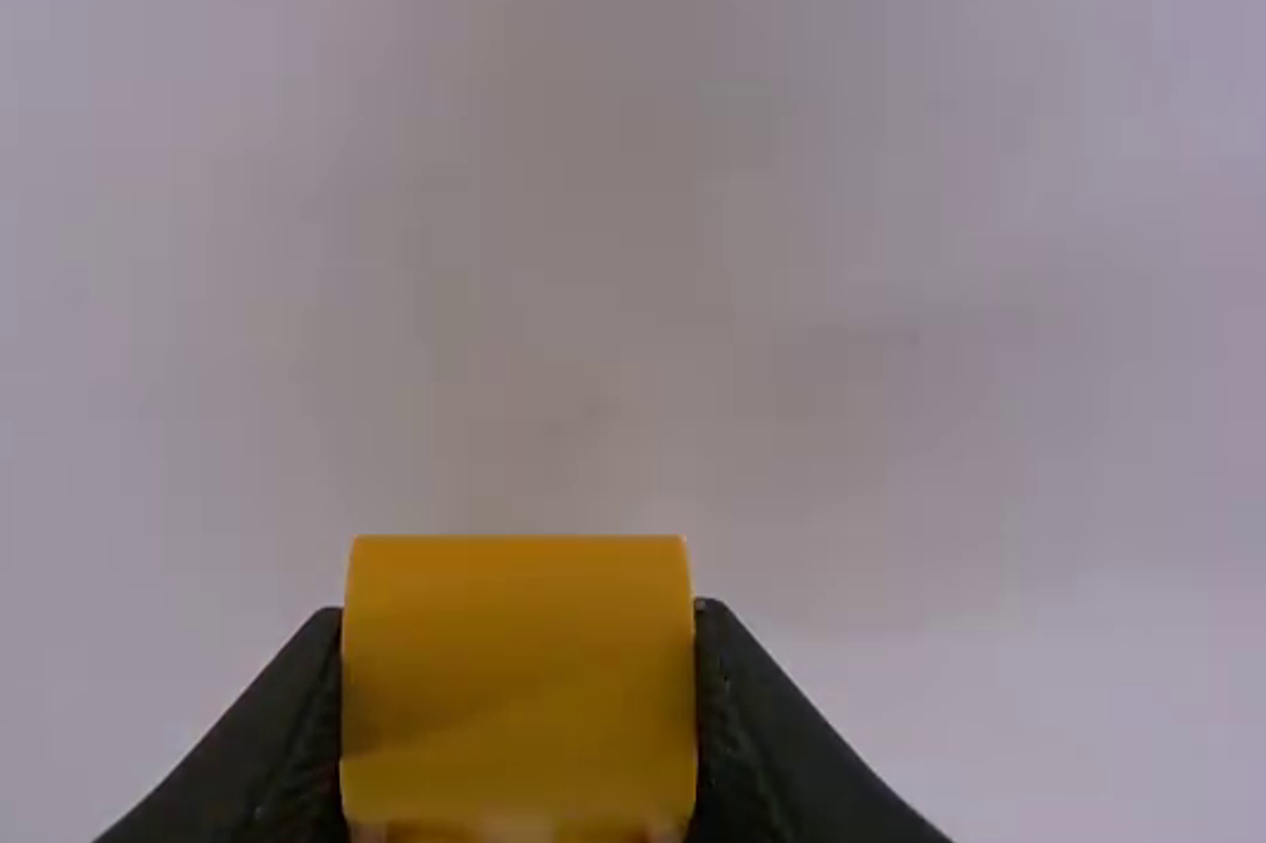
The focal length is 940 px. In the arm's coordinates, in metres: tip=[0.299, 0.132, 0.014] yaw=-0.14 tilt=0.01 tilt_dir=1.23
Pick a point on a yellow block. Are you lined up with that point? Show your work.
Yellow block: pixel (518, 689)
Going straight down, the gripper lands at: (515, 658)
Error right in the image ≈ 0.001 m
Error up in the image ≈ 0.007 m, after correcting for the viewing angle (in raw pixels, the point is below the landing spot)
Image right, in the arm's axes = (cos(yaw), sin(yaw)) = (cos(-0.14), sin(-0.14)) = (0.990, -0.140)
Image up, in the arm's axes = (-sin(yaw), cos(yaw)) = (0.140, 0.990)
Move = error right × image right + error up × image up = 0.001 × (0.990, -0.140) + 0.007 × (0.140, 0.990) = (0.002, 0.007) m
Target = tip + move = (0.299, 0.132) + (0.002, 0.007) = (0.301, 0.139) m
Length of the move = √(0.002² + 0.007²) = 0.007 m
Lined up (within 0.02 m)? 0.007 < 0.02, so yes
